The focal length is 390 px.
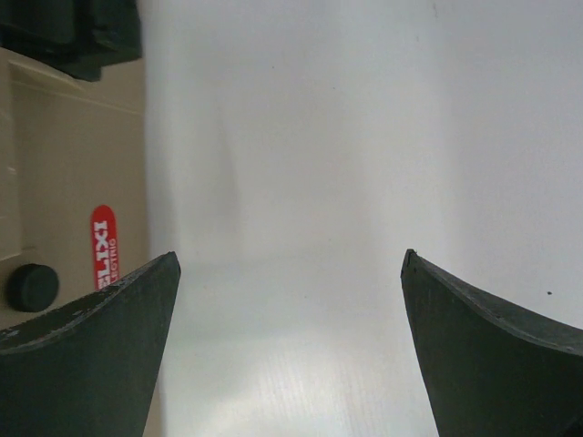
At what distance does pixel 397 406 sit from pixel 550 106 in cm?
23.4

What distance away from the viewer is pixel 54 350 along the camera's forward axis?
0.073m

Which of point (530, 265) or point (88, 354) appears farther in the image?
point (530, 265)

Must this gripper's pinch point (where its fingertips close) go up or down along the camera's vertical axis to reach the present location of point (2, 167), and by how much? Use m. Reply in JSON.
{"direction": "up", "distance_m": 0.037}

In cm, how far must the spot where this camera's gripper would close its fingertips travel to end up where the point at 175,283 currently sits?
4.3

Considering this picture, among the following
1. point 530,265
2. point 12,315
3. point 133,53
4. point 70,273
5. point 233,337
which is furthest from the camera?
point 233,337

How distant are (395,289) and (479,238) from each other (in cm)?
6.7

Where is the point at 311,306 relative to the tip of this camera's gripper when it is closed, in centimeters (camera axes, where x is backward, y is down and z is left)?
(-14.6, 4.9, -1.6)

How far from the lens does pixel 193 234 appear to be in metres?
0.308

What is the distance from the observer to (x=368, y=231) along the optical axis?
28.2 centimetres

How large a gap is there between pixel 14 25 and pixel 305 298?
0.230 metres

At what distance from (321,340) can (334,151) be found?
0.141m

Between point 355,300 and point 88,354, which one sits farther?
point 355,300

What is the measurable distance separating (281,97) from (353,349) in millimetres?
193

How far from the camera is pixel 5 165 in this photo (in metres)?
0.152

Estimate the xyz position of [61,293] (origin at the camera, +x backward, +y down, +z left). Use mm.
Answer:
(-209, 40, 123)

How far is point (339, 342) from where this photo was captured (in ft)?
0.965

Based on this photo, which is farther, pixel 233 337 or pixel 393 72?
pixel 233 337

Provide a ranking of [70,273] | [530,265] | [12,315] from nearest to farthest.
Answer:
[12,315]
[70,273]
[530,265]

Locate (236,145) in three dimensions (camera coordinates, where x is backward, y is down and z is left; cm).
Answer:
(-29.4, -5.5, 4.1)

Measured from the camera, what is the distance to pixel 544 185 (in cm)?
25.6

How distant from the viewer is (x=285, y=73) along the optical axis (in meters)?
0.282

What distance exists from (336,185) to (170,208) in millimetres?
131

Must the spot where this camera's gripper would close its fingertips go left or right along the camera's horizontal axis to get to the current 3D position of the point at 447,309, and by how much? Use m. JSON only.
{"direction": "right", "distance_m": 0.043}

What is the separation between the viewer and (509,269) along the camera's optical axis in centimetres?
26.5

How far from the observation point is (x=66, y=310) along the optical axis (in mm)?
92

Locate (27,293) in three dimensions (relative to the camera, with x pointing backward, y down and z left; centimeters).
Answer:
(-18.0, 3.5, 12.1)
